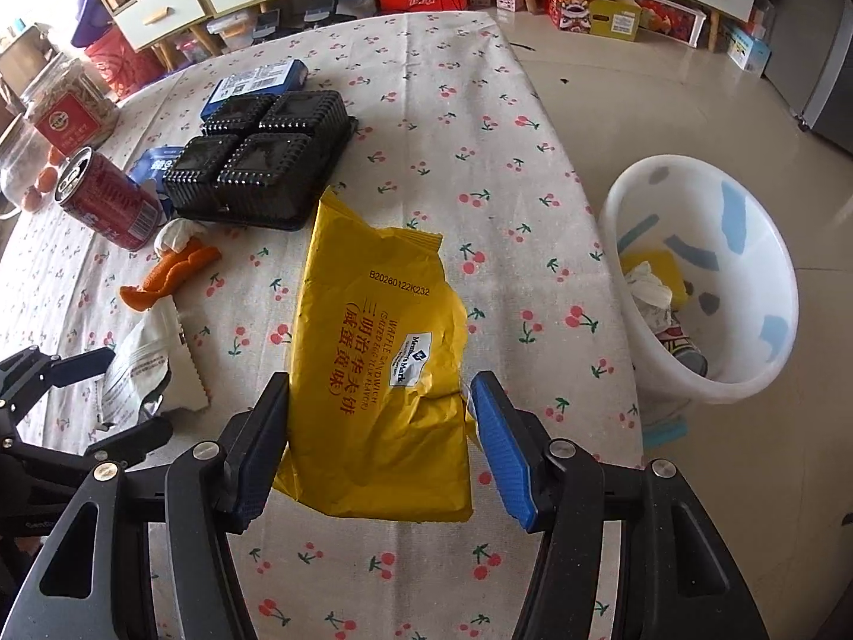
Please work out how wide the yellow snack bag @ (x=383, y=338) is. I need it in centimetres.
That'd be about 5.6 cm.

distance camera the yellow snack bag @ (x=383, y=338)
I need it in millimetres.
The depth is 123 mm.

